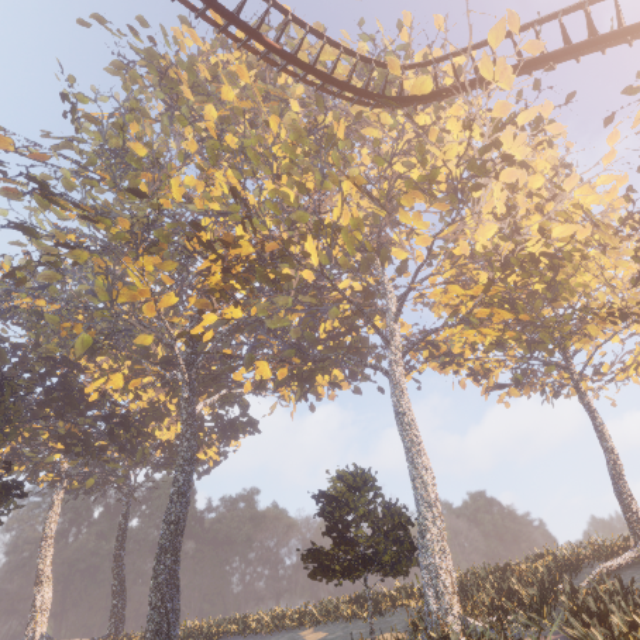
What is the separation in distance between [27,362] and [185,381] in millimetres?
16694

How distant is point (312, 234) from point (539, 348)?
1305cm

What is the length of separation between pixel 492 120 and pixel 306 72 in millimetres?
9198

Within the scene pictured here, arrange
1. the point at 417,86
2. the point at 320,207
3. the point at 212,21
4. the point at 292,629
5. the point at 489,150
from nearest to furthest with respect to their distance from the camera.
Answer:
the point at 212,21, the point at 417,86, the point at 489,150, the point at 320,207, the point at 292,629

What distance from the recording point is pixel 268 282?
26.0 m

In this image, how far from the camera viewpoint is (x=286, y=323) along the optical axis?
2385 centimetres

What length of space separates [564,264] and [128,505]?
122 ft

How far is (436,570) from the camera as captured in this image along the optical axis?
1796 cm

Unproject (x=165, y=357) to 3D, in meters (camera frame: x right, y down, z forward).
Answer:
(-12.04, 2.63, 36.25)

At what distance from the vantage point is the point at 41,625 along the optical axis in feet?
124

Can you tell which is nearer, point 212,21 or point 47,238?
point 212,21

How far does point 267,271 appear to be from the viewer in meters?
23.6

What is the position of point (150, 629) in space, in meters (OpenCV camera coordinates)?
(-7.62, 13.71, 22.38)

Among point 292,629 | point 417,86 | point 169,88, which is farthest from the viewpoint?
point 169,88

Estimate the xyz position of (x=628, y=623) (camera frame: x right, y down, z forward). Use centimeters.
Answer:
(844, 817, 1314)

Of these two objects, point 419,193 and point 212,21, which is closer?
point 212,21

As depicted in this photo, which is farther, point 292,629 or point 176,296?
point 292,629

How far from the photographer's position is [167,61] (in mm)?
28971

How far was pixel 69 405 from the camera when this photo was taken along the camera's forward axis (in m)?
33.3

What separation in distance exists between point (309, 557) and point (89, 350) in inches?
896

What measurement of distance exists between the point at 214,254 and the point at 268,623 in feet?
68.2

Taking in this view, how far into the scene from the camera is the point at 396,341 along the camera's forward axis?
23.9 m

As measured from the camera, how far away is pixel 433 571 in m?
18.0
